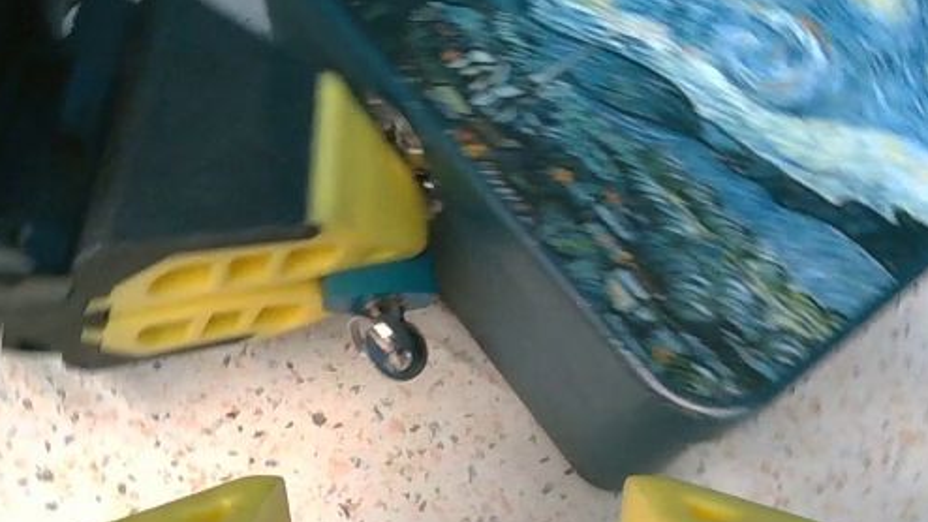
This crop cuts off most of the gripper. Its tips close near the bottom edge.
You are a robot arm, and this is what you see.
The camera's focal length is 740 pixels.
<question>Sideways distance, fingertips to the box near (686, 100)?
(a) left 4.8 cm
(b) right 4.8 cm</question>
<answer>b</answer>
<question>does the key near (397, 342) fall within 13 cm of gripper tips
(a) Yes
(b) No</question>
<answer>a</answer>
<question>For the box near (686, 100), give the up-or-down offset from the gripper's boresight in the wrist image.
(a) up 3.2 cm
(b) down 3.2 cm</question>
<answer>a</answer>
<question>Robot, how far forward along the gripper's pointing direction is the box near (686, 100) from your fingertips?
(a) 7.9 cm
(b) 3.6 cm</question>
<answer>a</answer>
